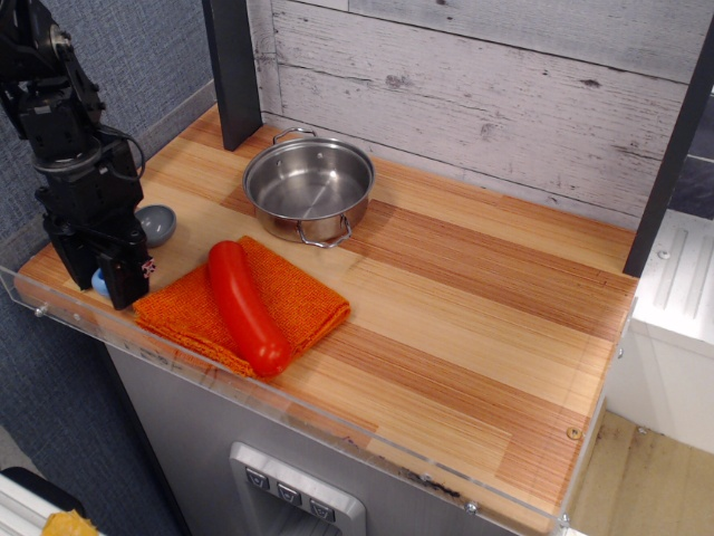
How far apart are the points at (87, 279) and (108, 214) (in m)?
0.071
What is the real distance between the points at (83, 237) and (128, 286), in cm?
4.4
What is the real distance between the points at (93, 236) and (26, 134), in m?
0.078
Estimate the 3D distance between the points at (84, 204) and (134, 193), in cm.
3.7
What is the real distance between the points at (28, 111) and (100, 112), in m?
0.049
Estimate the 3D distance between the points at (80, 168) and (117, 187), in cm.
3.5
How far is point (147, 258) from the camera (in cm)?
42.5
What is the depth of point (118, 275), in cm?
42.9
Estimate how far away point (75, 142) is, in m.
0.394
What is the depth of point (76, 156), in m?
0.399
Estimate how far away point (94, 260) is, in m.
0.479
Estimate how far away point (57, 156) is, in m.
0.397
